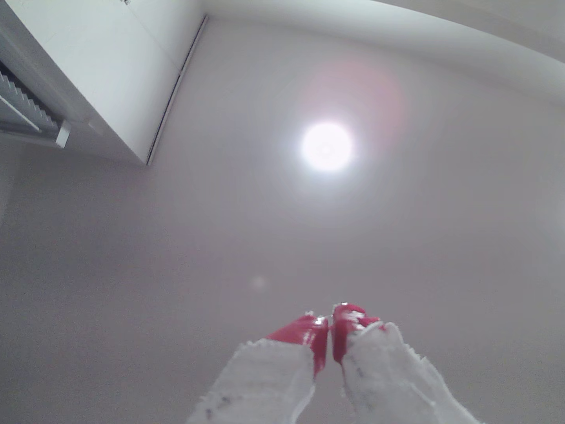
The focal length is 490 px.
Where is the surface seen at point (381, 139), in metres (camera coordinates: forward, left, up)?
(1.135, -0.236, 0.174)

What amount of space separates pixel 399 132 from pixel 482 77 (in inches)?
12.02

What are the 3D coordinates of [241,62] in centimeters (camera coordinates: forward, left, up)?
(121.8, 10.8, 39.4)

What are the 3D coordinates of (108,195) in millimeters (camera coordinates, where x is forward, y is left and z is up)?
(1164, 443, 44)

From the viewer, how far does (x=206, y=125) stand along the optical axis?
3.877 ft

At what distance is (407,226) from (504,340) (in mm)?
368

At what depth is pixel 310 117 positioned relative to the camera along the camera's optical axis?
3.814 ft

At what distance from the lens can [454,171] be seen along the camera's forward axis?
1103 millimetres

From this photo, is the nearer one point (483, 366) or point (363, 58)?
point (483, 366)

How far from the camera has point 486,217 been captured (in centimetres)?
107.2

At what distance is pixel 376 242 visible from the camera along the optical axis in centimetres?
107.9

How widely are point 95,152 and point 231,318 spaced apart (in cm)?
52.4

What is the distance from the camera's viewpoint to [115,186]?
3.832 feet

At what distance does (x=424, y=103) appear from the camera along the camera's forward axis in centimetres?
115.0

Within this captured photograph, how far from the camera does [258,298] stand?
3.513ft

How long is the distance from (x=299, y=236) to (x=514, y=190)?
21.66 inches

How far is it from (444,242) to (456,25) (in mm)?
522

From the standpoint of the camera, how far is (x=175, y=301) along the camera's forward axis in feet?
3.56

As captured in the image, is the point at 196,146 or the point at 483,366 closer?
the point at 483,366

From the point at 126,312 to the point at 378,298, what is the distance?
0.59 m

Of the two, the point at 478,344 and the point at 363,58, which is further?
the point at 363,58
